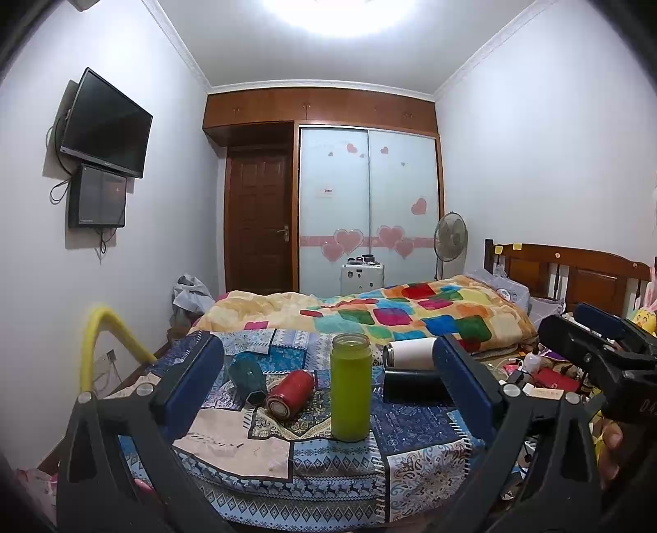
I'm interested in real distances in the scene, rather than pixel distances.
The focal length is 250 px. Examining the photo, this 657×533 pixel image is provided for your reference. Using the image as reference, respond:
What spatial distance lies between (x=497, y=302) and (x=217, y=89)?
120.69 inches

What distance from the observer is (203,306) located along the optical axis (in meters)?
1.77

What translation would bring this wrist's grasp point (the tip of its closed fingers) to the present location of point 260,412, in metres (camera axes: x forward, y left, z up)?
(0.260, 0.124, -0.236)

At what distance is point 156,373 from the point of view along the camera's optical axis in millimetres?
590

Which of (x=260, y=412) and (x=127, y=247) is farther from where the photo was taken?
(x=127, y=247)

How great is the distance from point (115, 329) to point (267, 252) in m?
2.04

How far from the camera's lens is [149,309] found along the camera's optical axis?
137.6 cm

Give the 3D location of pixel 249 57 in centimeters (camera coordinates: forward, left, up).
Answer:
(158.3, 69.3, 182.1)

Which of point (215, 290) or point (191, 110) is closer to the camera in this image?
point (191, 110)

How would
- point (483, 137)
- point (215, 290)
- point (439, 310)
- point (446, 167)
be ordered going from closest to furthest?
point (439, 310) → point (483, 137) → point (446, 167) → point (215, 290)

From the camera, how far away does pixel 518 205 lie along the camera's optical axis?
130.8cm

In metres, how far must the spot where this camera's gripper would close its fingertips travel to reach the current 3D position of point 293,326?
0.75

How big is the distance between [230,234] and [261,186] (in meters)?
0.68

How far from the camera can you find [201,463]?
0.760 ft

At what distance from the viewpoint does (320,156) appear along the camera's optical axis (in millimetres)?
2290

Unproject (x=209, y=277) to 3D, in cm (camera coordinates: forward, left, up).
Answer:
(261.4, 133.4, -14.7)

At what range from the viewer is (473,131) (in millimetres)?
1677

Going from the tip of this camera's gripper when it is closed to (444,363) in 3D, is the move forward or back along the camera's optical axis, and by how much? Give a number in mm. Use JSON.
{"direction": "back", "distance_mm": 26}

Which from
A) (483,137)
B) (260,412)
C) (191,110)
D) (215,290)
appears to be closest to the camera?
(260,412)

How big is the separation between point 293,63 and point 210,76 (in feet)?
2.78

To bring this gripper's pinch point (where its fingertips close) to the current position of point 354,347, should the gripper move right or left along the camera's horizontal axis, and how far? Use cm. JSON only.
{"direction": "right", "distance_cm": 3.6}

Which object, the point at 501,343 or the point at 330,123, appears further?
the point at 330,123

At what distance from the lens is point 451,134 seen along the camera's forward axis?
205.9cm

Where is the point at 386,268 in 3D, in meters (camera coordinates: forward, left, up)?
(2.432, -0.567, -0.040)

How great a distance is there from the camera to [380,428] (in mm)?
355

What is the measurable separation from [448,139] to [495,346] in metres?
2.11

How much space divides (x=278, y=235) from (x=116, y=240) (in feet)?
6.41
